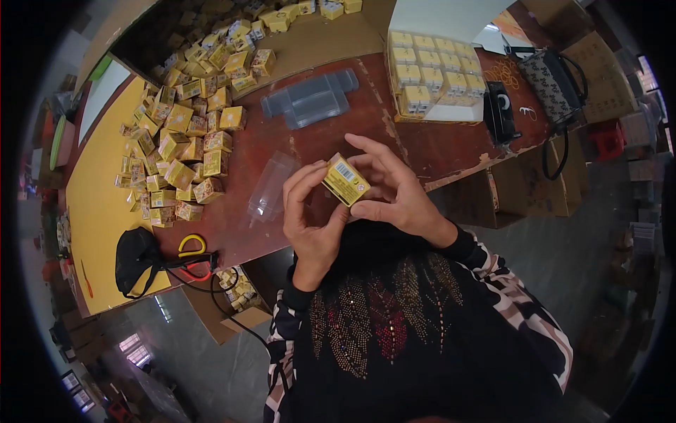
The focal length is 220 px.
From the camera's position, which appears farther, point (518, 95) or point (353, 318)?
point (518, 95)

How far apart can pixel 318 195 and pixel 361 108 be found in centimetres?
21.8

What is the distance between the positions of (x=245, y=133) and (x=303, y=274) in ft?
1.039

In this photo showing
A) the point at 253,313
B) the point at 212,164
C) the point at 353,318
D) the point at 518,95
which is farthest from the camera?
the point at 253,313

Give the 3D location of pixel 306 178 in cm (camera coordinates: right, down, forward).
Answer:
(-4.4, -3.5, 22.4)

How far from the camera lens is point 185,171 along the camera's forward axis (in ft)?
1.032

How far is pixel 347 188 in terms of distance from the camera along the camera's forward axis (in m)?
0.238

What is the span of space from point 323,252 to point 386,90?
363mm

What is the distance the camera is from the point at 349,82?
386mm

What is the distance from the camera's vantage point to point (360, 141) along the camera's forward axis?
240 mm

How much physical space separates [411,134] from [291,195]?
0.297 meters

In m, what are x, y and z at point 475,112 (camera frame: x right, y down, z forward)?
(0.295, -0.231, 0.405)

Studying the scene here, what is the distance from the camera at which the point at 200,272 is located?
0.403m

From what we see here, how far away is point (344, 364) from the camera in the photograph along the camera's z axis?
0.197 meters

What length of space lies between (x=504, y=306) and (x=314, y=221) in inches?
11.11

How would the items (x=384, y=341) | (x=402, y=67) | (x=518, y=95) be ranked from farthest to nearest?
(x=518, y=95) → (x=402, y=67) → (x=384, y=341)

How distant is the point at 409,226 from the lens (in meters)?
0.247

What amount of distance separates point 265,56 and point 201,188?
0.980 feet

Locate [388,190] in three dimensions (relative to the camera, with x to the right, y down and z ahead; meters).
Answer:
(0.056, -0.030, 0.303)

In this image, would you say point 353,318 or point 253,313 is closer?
point 353,318

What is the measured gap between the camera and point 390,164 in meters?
0.247

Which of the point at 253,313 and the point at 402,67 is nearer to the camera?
the point at 402,67

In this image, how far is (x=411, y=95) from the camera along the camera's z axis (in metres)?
0.331
